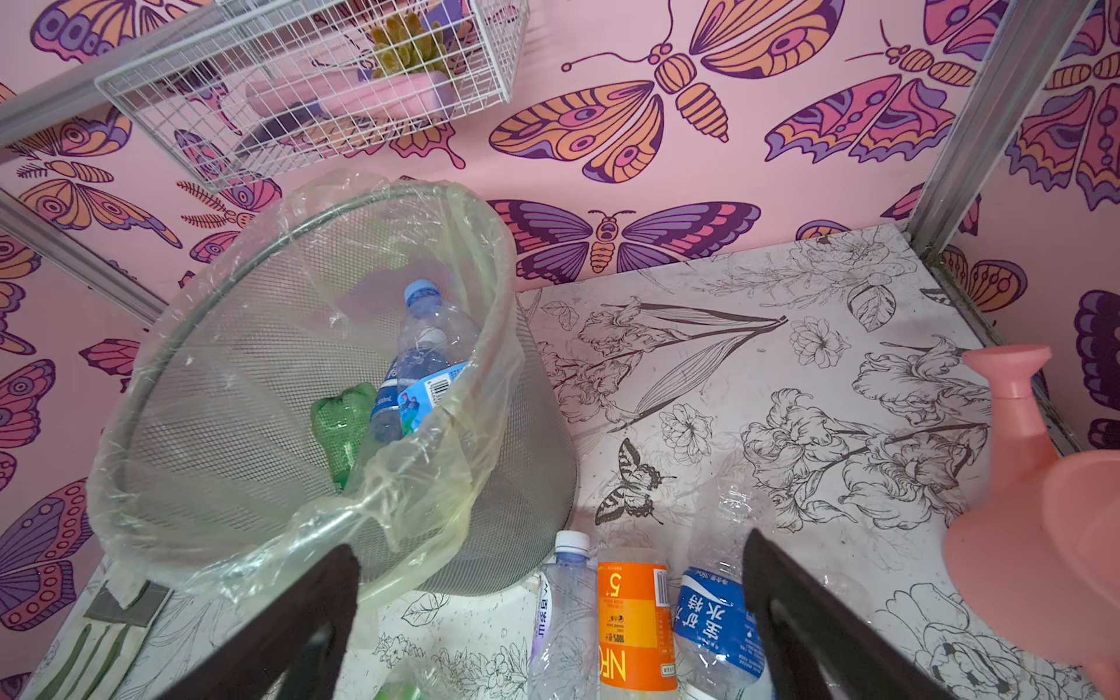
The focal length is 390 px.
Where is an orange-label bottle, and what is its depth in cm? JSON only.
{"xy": [636, 620], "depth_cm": 29.9}
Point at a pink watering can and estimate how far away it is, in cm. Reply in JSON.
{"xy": [1001, 572], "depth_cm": 26.1}
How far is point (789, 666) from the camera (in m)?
0.081
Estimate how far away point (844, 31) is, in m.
0.369
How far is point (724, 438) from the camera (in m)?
0.416
